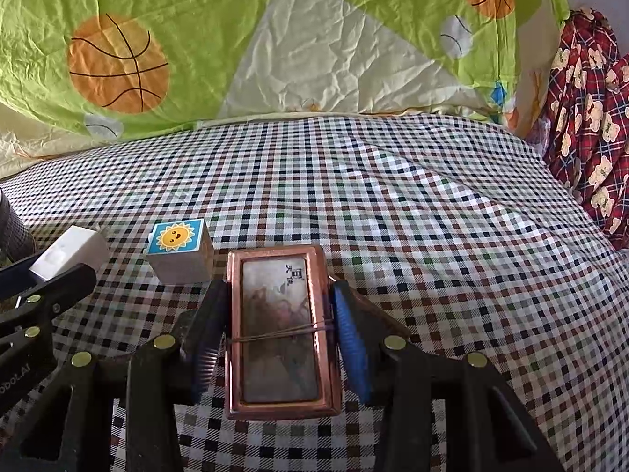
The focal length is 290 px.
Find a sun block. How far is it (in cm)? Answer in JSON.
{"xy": [179, 250], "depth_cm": 17.2}
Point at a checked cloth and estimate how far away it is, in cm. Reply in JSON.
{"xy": [437, 217], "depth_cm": 22.0}
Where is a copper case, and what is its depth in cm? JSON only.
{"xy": [281, 334], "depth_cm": 10.1}
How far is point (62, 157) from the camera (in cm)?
40.2
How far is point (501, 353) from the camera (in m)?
0.12
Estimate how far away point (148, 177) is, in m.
0.31
